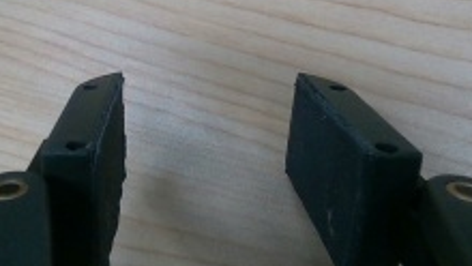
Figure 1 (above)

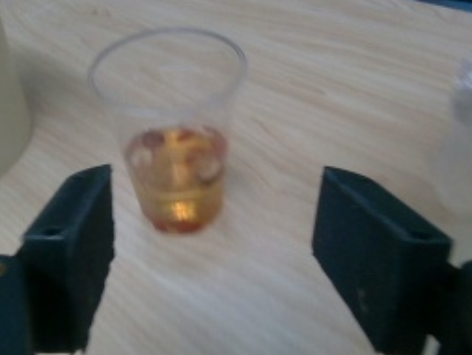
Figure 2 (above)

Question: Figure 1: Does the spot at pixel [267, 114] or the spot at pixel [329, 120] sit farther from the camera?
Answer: The spot at pixel [267, 114].

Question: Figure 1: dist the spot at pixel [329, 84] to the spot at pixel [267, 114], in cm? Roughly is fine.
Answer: About 3 centimetres.

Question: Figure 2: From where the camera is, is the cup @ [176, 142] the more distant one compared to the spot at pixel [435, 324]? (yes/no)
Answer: Yes.

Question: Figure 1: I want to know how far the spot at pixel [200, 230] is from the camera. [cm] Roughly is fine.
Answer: 11 centimetres from the camera.

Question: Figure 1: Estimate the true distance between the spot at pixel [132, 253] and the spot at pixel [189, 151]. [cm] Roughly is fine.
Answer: Looks like 3 centimetres.

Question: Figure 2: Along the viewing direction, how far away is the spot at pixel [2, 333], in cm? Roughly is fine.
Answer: It's about 5 centimetres away.

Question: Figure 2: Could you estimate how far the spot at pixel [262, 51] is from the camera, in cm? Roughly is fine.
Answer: Around 37 centimetres.

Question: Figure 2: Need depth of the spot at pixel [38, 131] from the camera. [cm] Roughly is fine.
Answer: Depth: 29 centimetres.

